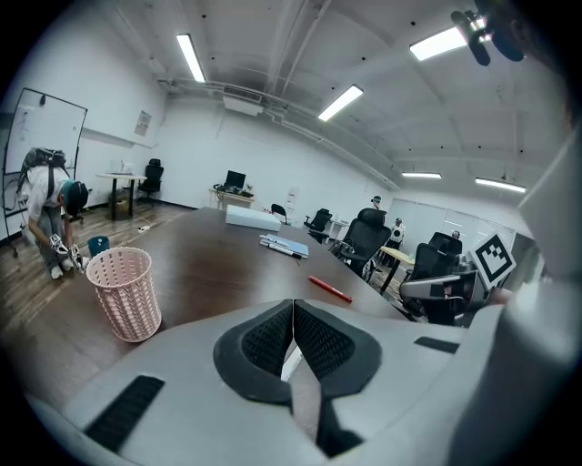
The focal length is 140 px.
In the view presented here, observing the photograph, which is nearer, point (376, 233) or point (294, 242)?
point (294, 242)

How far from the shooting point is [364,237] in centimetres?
128.3

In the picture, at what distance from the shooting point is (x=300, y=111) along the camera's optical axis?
9.223 ft

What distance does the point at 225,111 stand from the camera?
2.792m

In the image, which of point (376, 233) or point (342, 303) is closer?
point (342, 303)

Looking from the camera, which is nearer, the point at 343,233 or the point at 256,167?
the point at 256,167

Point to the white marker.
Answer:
(291, 365)

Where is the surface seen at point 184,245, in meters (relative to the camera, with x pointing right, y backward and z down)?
(-0.331, -0.358, 0.040)

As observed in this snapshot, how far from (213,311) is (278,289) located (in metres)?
0.160

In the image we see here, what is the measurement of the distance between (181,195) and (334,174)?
452.5 centimetres

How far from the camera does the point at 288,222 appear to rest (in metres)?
3.984

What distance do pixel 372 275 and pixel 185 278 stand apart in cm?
271.5

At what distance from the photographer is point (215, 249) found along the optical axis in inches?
16.00

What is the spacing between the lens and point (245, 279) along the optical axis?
0.319 m

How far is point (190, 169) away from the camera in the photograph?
297.6cm

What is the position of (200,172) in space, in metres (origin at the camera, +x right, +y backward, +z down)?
(-2.418, -3.075, -1.590)

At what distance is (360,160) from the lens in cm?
370.0

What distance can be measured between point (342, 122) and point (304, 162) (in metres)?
1.733
